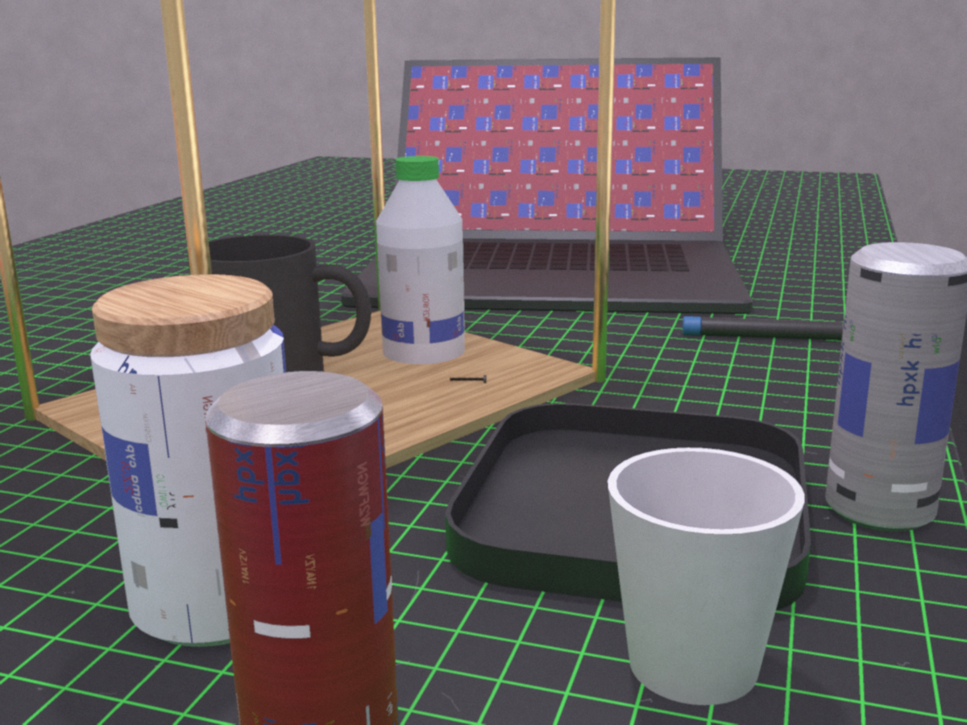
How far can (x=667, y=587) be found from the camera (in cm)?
35.6

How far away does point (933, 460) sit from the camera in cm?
48.2

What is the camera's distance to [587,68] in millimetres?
1131

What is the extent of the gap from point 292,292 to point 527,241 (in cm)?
46.7

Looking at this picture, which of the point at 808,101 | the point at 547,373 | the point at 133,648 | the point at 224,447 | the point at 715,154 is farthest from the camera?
the point at 808,101

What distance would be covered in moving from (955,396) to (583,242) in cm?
230.3

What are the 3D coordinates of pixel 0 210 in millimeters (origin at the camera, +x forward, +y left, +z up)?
(605, 288, 91)

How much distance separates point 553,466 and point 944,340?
0.21 metres

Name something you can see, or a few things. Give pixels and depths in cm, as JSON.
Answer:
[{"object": "bottle", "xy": [421, 267], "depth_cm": 69.6}, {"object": "cup", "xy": [701, 574], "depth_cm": 34.8}]

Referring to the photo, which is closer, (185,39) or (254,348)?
(254,348)

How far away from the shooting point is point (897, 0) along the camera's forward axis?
3.48 metres

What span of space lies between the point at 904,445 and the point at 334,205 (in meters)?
1.00

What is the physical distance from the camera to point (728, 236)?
3.740 ft

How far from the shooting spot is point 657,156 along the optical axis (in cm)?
109.6

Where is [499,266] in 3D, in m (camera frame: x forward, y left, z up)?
(0.968, -0.015, 0.092)

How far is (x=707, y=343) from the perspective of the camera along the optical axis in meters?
0.78

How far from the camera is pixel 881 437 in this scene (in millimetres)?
479

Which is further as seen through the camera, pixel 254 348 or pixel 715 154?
pixel 715 154
